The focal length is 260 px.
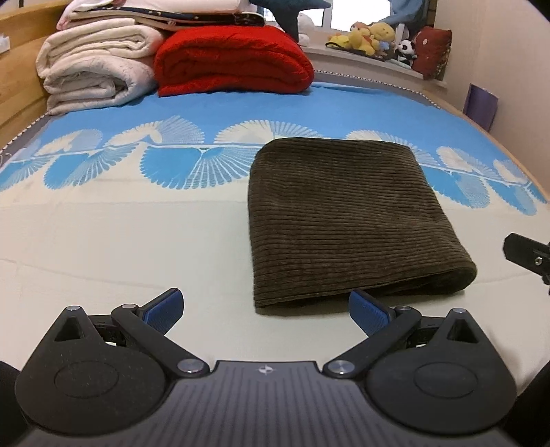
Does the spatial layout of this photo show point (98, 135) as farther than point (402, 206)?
Yes

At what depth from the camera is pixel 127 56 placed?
0.693 m

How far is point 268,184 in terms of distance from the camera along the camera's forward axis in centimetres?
33.9

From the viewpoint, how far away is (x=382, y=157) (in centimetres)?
38.7

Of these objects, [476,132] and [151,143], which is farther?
[476,132]

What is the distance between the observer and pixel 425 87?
121.0 cm

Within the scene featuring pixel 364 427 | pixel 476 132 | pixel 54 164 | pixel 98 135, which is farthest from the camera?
pixel 476 132

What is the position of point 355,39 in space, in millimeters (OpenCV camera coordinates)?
(547, -1224, 1233)

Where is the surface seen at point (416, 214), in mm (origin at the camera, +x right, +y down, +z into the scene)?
(223, -26, 345)

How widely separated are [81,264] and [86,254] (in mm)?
19

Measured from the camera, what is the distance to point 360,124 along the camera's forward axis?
70.7cm

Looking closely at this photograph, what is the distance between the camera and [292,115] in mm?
706

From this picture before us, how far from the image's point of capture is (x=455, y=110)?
0.995 m

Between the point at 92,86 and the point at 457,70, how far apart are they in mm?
1955

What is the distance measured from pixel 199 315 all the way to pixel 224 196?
0.687ft

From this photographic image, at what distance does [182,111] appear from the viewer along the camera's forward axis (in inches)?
27.27

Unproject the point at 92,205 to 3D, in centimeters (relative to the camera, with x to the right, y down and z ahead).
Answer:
(-31.7, -4.7, 37.9)

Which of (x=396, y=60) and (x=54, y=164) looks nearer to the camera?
(x=54, y=164)

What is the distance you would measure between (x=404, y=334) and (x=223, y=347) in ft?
0.691

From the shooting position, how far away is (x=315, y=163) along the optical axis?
37.7 cm

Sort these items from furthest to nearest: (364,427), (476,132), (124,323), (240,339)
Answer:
(476,132) > (240,339) > (124,323) > (364,427)

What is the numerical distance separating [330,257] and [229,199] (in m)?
0.203

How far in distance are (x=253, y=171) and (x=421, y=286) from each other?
28.6cm
